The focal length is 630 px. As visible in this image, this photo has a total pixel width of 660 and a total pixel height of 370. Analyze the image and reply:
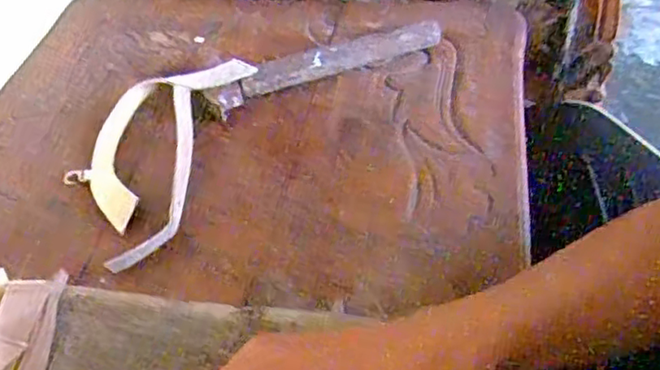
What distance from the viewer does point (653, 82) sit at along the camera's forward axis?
1.164 m

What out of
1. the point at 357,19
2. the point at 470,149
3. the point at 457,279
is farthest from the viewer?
the point at 357,19

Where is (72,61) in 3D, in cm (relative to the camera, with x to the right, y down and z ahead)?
(-23.7, -11.4, 58.4)

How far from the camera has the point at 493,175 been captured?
0.468 m

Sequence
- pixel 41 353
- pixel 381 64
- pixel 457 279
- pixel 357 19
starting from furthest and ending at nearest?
pixel 357 19 > pixel 381 64 > pixel 457 279 > pixel 41 353

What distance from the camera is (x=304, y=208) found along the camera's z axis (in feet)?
1.540

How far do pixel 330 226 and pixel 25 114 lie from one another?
0.291 meters

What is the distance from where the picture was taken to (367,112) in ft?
1.708

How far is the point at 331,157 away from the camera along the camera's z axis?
1.626ft

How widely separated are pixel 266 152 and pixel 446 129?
5.66 inches

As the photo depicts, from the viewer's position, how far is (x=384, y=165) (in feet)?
1.597

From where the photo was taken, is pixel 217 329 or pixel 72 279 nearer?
pixel 217 329

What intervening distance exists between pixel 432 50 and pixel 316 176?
16.6 cm

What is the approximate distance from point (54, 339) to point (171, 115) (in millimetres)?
204

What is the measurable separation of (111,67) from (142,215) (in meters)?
0.195

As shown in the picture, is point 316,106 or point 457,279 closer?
point 457,279

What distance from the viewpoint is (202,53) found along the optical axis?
594 millimetres

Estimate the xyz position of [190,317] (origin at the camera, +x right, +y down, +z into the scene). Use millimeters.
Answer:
(-84, 80, 380)

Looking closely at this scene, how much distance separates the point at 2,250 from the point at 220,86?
0.206 metres

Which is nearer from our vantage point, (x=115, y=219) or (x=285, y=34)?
(x=115, y=219)

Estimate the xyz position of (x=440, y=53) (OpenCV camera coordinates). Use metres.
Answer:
(0.097, -0.116, 0.558)

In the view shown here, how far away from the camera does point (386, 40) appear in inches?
21.75

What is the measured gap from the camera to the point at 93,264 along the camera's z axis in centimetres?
42.8
